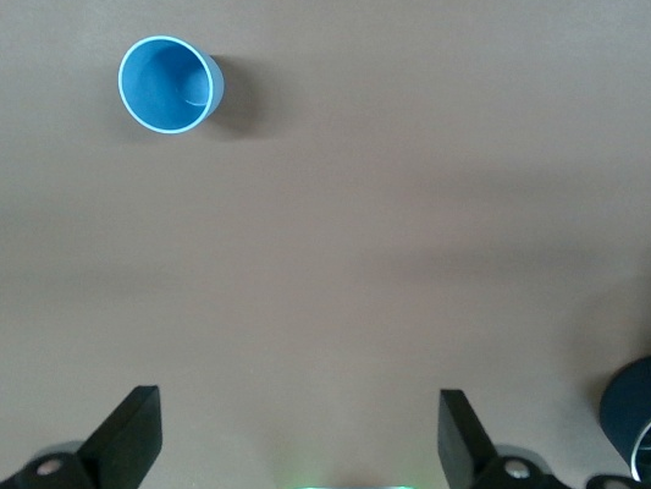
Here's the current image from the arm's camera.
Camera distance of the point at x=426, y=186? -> 52.6 cm.
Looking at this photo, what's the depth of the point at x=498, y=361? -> 60.5 cm.
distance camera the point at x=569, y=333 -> 59.1 cm.
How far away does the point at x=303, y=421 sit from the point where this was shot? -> 63.8 cm.
